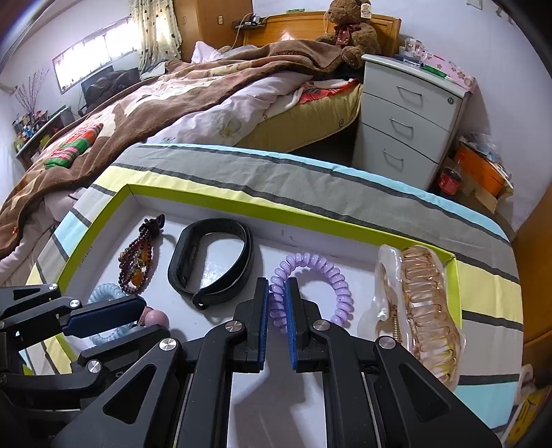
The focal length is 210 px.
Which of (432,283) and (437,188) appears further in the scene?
(437,188)

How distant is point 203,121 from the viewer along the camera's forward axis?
17.15 inches

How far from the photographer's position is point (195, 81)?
2.648ft

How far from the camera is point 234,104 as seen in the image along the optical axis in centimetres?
46.8

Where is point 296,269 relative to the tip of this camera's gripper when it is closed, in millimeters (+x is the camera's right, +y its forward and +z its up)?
(13, 9, 12)

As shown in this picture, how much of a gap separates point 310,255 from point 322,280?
18 millimetres

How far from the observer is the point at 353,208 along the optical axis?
16.9cm

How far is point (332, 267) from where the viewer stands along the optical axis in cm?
13.1

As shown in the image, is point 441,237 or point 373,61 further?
point 373,61

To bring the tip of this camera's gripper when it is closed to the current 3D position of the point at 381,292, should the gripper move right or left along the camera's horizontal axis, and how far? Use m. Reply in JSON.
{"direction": "right", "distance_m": 0.061}

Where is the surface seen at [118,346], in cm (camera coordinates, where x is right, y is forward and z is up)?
(-7.3, 6.8, -5.4)

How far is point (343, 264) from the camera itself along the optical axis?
13.5 centimetres

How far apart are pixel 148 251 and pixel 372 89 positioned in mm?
859

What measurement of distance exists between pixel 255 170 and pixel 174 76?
1.442 metres

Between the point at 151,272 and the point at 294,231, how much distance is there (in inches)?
4.34

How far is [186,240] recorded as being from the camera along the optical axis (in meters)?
0.136

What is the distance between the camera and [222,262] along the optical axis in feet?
0.472

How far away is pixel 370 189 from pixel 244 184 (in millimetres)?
118

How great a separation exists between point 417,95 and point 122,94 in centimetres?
188.0

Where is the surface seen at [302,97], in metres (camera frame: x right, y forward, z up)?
(0.095, 0.625, 0.463)

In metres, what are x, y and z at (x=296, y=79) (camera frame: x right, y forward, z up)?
(0.078, 0.610, 0.538)

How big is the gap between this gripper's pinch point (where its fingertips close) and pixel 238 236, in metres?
0.050

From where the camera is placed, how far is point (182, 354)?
0.064m

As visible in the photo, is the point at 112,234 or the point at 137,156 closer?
the point at 112,234

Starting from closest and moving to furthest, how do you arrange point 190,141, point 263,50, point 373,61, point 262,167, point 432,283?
1. point 432,283
2. point 262,167
3. point 190,141
4. point 373,61
5. point 263,50

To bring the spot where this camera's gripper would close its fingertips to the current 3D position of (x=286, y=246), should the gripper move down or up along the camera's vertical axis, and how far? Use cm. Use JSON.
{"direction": "up", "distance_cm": 2.6}

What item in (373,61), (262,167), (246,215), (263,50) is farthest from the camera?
(263,50)
